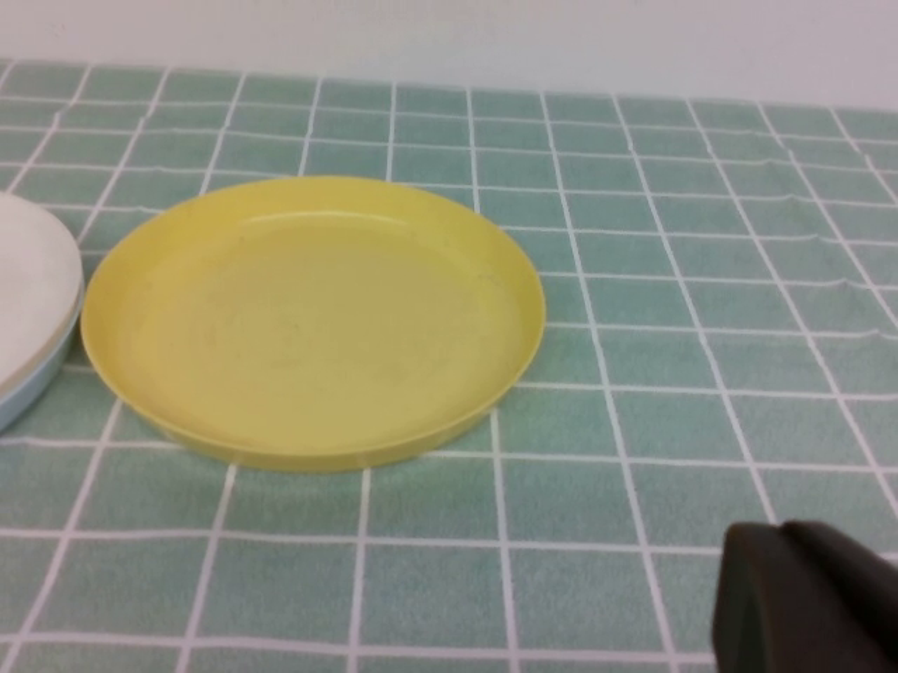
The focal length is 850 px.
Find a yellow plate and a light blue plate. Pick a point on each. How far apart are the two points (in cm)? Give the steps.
Yellow plate: at (312, 320), depth ≈ 38.3 cm
Light blue plate: at (25, 397), depth ≈ 33.2 cm
Difference in the image plane ≈ 10.8 cm
Depth difference = 38.3 - 33.2 = 5.1 cm
Total distance = √(difference in the image plane² + depth difference²) = √(10.8² + 5.1²) = 11.9 cm
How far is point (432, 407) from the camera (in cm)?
34.4
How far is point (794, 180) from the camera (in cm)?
51.2
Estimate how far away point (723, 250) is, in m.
0.453
